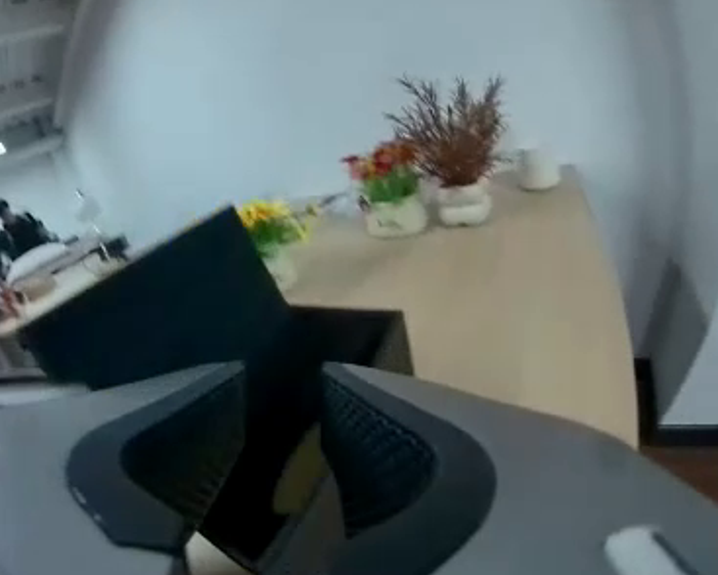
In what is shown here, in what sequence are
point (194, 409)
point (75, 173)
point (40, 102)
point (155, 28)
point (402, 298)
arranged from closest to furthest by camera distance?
point (194, 409)
point (402, 298)
point (155, 28)
point (40, 102)
point (75, 173)

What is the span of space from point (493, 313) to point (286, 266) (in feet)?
1.110

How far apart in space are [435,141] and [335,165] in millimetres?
549

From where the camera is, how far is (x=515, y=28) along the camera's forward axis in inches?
20.73

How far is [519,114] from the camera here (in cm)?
65.9

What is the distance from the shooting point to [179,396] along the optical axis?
76 mm

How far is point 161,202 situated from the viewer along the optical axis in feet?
5.359

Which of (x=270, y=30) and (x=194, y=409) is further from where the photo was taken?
(x=270, y=30)

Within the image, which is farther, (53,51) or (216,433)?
(53,51)

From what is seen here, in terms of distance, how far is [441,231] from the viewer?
570mm

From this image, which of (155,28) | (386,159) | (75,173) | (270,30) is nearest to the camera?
(386,159)

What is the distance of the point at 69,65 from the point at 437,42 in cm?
273.2

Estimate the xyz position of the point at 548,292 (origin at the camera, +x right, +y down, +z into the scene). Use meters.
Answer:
(0.236, 0.014, 0.357)

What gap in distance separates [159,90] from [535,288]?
1.722 meters

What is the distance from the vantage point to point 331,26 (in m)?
0.662

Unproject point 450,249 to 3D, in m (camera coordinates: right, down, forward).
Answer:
(0.158, -0.061, 0.508)

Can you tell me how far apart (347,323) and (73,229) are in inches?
169.23

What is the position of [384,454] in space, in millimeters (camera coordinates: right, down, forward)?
(9, 49, 85)

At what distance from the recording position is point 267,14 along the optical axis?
684 mm

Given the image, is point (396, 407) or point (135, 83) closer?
point (396, 407)

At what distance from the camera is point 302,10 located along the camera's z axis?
2.130ft

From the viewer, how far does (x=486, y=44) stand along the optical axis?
57.6 cm

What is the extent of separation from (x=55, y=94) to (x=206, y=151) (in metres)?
2.300
